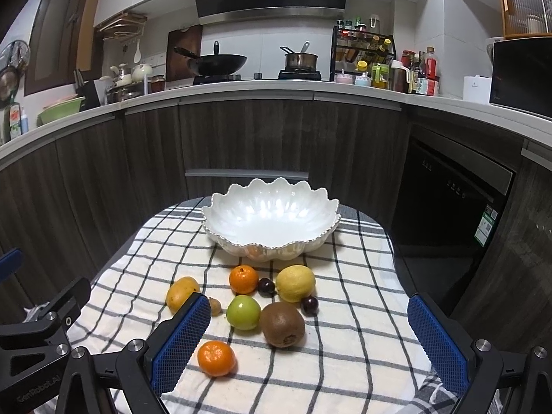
**On a mirror-reversed display of this view, which side of the dishwasher at x=453, y=196 would the kiwi at x=282, y=324 show up on, right or left?
A. right B. left**
A

**Turn the image a quarter turn anticlockwise: which of the wok at x=215, y=64 or the lemon at x=295, y=282 is then nearer the left-hand edge?
A. the lemon B. the wok**
B

**Reading the picture like a line of English text, which of the lemon at x=295, y=282 or the dishwasher at x=453, y=196 would you reach first?
A. the lemon B. the dishwasher**
A

**Were the two exactly the same model, which would appear tinier in this gripper's view, the wok at x=215, y=64 or the kiwi at x=282, y=324?
A. the wok B. the kiwi**
A

